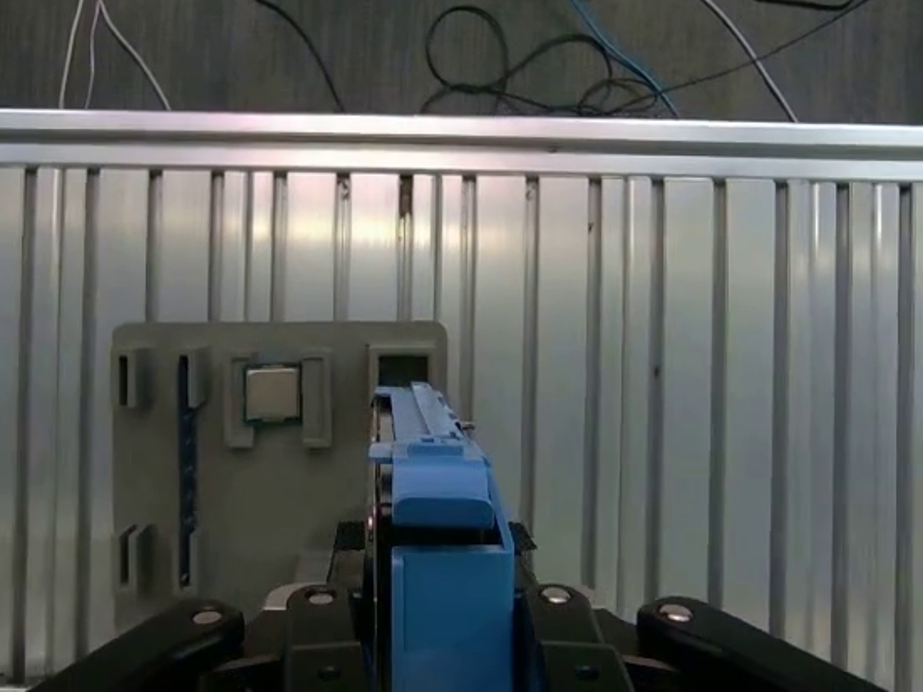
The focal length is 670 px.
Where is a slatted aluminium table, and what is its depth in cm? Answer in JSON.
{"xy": [689, 392], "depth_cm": 41.8}
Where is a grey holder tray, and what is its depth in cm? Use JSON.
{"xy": [278, 346], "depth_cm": 41.0}
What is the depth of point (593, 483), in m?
0.418
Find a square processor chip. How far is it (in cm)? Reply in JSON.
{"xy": [272, 392], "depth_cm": 40.2}
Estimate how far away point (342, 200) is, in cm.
42.9
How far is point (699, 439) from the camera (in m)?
0.418
